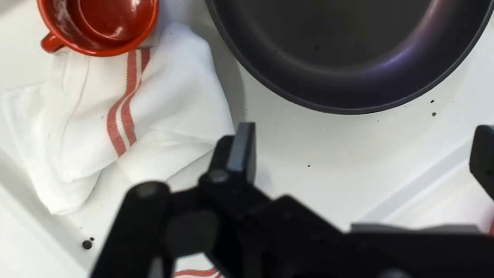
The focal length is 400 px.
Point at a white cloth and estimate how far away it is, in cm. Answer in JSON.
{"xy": [130, 109], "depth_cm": 36.6}
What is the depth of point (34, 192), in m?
0.407
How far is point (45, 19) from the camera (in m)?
0.298
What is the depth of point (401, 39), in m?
0.456
